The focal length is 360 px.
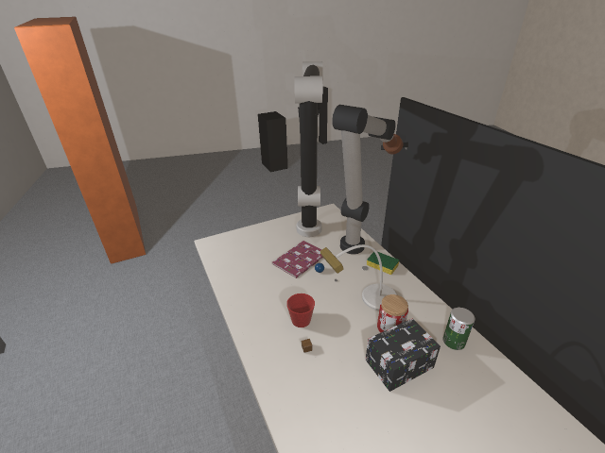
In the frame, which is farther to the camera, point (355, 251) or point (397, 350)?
point (355, 251)

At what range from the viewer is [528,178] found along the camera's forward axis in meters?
1.228

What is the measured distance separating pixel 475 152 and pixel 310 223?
72.0cm

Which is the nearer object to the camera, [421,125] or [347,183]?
[347,183]

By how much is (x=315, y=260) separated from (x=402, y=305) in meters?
0.445

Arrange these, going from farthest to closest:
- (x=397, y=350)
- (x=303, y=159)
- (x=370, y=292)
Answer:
1. (x=303, y=159)
2. (x=370, y=292)
3. (x=397, y=350)

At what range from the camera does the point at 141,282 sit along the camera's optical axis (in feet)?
7.367

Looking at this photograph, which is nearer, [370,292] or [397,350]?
[397,350]

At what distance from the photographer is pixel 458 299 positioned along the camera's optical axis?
66.60 inches

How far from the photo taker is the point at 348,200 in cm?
135.6

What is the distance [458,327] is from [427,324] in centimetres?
14.7

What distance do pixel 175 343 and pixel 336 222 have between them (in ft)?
3.435

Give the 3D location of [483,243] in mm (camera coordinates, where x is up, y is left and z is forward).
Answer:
(-72, -749, 1476)

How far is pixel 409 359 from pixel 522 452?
12.38 inches

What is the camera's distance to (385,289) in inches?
50.28

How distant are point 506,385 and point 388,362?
0.349 metres

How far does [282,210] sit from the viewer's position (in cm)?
294.2

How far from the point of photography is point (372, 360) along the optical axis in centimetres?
101.3

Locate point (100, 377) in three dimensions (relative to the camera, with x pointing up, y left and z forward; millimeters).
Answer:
(-718, 962, 1700)

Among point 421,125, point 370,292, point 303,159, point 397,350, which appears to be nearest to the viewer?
point 397,350

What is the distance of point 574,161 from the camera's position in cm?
108.5

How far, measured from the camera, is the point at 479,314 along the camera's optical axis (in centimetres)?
159.6

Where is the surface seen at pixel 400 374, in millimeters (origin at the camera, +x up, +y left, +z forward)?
(-393, -260, 947)
